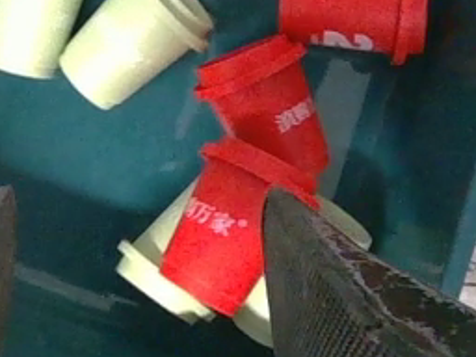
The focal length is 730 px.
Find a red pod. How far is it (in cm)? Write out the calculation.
Position in the image: (365, 4)
Edges: (279, 4), (426, 4)
Span in pixels = 426 - 279 = 147 px
Physical span ~ 4.2 cm
Distance = focal length * physical span / span in pixels = 730 * 4.2 / 147 = 20.9 cm
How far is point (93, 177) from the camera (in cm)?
24.9
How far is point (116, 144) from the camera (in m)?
0.249
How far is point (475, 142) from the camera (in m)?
0.182
